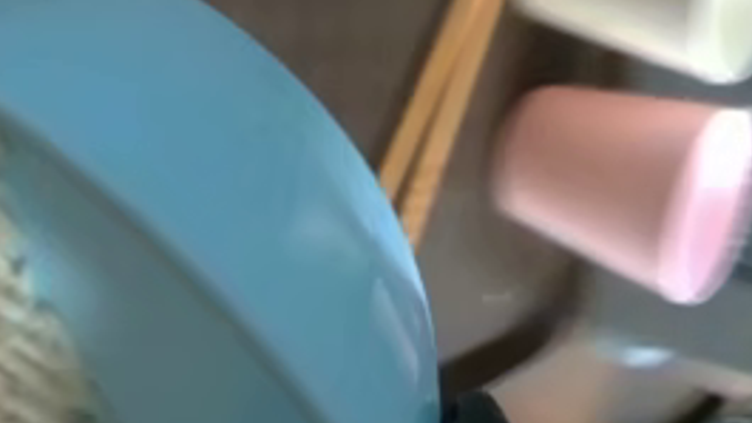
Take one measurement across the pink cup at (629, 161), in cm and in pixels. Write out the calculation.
Physical span ≈ 6.5 cm
Endpoints: (610, 267), (641, 96)
Span in pixels = √((641 − 610)² + (267 − 96)²) = 174 px
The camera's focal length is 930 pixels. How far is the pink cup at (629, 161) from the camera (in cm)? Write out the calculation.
Depth = focal length × physical span / span in pixels = 930 × 6.5 / 174 = 34.7 cm
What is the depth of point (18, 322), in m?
0.116
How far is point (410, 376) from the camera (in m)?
0.076
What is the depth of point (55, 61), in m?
0.065
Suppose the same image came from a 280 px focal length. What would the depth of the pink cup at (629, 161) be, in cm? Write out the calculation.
Depth = focal length × physical span / span in pixels = 280 × 6.5 / 174 = 10.5 cm
